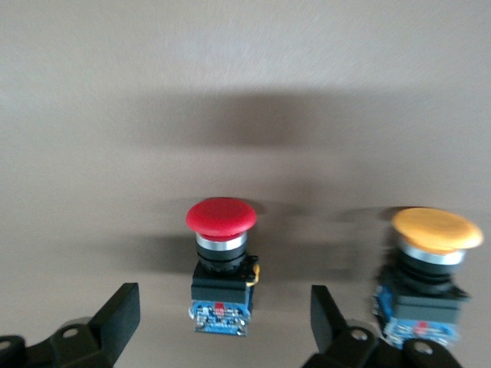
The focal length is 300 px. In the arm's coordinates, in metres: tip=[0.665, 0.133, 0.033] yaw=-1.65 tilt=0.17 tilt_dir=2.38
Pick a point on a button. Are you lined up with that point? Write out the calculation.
Button: pixel (221, 261)
Going straight down, the gripper lands at: (229, 287)
Gap right in the image ≈ -0.004 m
Gap up in the image ≈ 0.016 m
Image right, in the arm's axes = (cos(yaw), sin(yaw)) = (cos(-1.65), sin(-1.65)) = (-0.079, -0.997)
Image up, in the arm's axes = (-sin(yaw), cos(yaw)) = (0.997, -0.079)
Move = gap right · image right + gap up · image up = -0.004 · (-0.079, -0.997) + 0.016 · (0.997, -0.079) = (0.016, 0.003) m
Target = tip + move = (0.665, 0.133) + (0.016, 0.003) = (0.681, 0.136) m
Distance to move = √(0.016² + 0.003²) = 0.016 m
Lined up (within 0.02 m)? 0.016 < 0.02, so yes
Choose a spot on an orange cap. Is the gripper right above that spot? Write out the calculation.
Orange cap: pixel (435, 230)
Going straight down, the gripper lands at: (229, 287)
Gap right in the image ≈ 0.107 m
Gap up in the image ≈ 0.037 m
Image right, in the arm's axes = (cos(yaw), sin(yaw)) = (cos(-1.65), sin(-1.65)) = (-0.079, -0.997)
Image up, in the arm's axes = (-sin(yaw), cos(yaw)) = (0.997, -0.079)
Move = gap right · image right + gap up · image up = 0.107 · (-0.079, -0.997) + 0.037 · (0.997, -0.079) = (0.028, -0.110) m
Target = tip + move = (0.665, 0.133) + (0.028, -0.110) = (0.693, 0.023) m
Distance to move = √(0.028² + (-0.110)²) = 0.114 m
Lined up (within 0.02 m)? 0.114 ≥ 0.02, so no
